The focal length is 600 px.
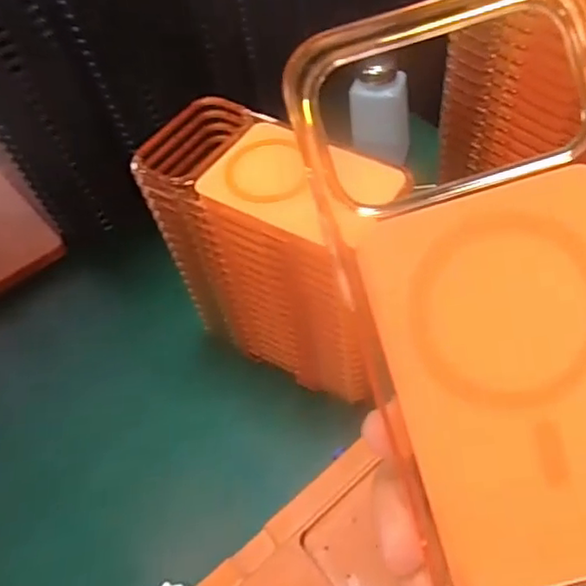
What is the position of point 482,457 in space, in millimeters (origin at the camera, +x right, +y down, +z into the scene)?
(53, 45, 165)

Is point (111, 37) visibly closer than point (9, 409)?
Yes

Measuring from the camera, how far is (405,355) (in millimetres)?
164

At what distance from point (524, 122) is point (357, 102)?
0.788ft

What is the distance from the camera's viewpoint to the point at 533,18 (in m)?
0.33

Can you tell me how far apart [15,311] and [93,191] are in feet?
0.47

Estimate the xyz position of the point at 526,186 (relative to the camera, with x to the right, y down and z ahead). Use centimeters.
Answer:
(6.3, -2.9, 15.1)

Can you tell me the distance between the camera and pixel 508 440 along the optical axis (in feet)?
0.53

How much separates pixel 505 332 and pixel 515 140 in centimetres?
28.3

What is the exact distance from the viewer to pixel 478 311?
0.16 metres

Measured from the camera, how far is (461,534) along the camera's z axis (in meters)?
0.17

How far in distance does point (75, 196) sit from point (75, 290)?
103 millimetres

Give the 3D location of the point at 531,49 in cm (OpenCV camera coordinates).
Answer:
(14.7, -15.1, 34.1)

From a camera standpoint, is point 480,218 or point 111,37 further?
point 111,37

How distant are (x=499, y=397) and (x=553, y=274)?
0.04m

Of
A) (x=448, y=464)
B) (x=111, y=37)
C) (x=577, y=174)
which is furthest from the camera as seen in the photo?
(x=111, y=37)

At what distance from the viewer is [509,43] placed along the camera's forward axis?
35.3 cm

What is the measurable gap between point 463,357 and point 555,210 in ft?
0.15

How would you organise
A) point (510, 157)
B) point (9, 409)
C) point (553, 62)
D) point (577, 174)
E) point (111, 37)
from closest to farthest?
point (577, 174), point (553, 62), point (510, 157), point (111, 37), point (9, 409)

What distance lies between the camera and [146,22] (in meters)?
0.54

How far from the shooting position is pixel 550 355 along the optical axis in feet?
0.52

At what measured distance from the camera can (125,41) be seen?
0.54 metres

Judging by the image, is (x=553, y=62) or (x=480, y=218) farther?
(x=553, y=62)
